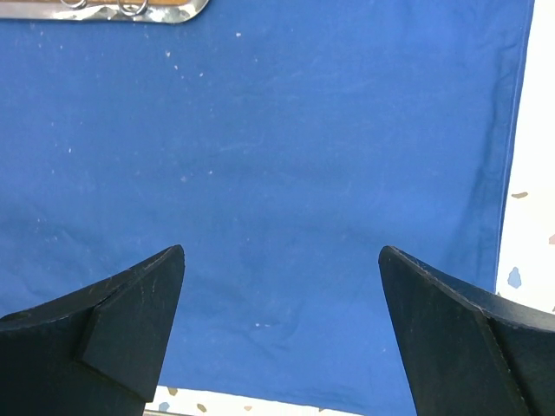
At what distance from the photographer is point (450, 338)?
86 mm

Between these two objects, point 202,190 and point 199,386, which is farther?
point 199,386

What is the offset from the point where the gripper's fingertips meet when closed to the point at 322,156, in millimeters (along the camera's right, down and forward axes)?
(35, -69, 154)

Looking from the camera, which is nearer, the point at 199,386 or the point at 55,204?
the point at 55,204

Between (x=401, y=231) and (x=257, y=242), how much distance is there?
0.439ft

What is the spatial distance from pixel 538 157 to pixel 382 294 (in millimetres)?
180

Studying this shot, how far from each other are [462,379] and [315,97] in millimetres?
257

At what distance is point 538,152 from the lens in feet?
0.95

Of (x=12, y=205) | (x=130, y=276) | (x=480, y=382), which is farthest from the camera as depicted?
(x=12, y=205)

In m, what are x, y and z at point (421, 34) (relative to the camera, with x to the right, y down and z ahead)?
(0.114, -0.148, 0.279)

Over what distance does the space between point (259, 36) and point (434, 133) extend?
171 mm

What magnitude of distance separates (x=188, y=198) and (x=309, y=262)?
0.13 meters

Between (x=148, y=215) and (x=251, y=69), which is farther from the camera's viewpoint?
(x=148, y=215)

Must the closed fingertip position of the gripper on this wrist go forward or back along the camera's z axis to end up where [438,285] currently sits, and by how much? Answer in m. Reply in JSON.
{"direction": "back", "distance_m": 0.053}

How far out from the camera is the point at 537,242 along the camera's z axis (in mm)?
305

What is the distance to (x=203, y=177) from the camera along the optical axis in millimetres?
316

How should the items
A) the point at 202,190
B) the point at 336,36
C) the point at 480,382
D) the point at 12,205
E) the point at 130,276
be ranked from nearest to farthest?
1. the point at 480,382
2. the point at 130,276
3. the point at 336,36
4. the point at 202,190
5. the point at 12,205

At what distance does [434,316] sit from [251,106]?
25.0 centimetres

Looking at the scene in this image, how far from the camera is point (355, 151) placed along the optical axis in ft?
0.99

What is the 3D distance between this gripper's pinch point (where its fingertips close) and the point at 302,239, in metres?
0.17

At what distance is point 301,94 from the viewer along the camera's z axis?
0.970ft

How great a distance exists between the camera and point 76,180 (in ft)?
1.08

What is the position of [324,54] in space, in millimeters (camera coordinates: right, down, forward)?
(34, -135, 288)

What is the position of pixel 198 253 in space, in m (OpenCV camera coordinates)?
(-0.084, 0.039, 0.331)

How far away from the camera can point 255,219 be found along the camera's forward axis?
1.046ft

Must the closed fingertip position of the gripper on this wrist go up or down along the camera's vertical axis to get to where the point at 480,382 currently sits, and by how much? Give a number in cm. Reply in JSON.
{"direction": "down", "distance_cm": 1.9}

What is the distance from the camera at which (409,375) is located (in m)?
0.12
